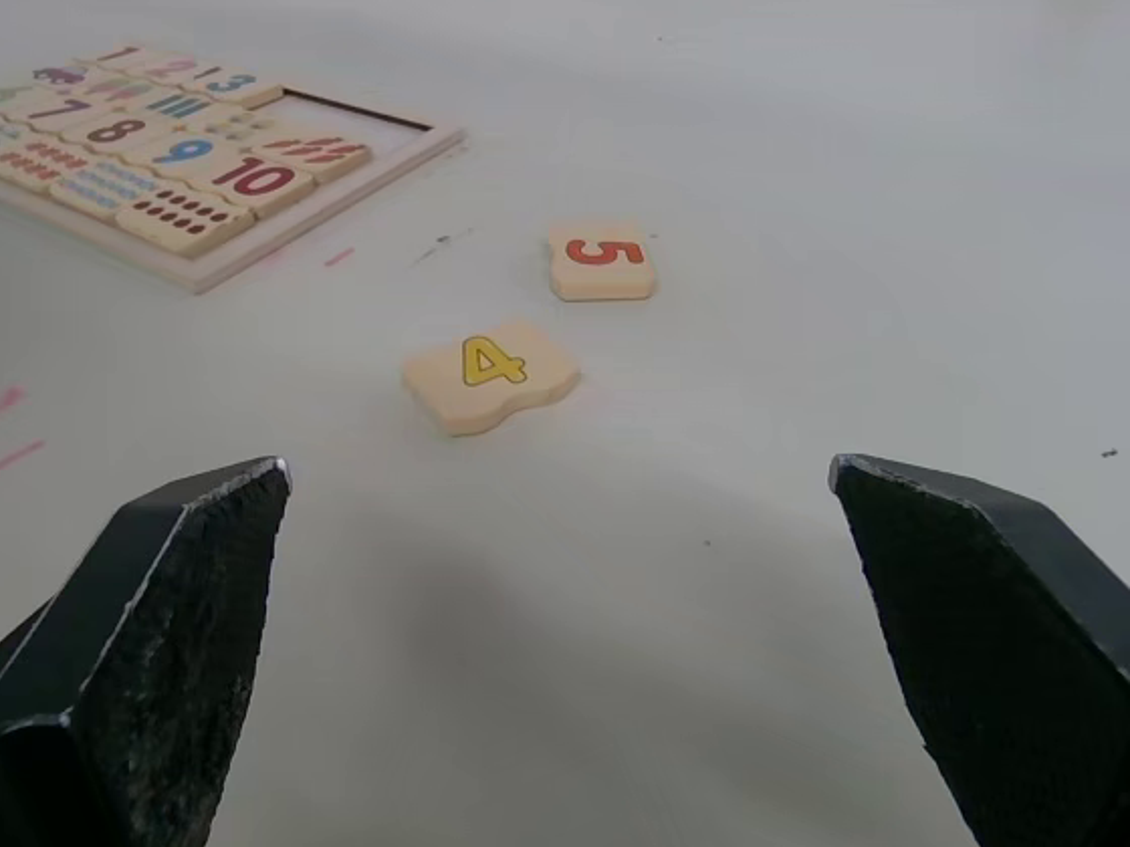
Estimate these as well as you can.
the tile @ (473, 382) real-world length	3.8 cm
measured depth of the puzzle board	26.9 cm
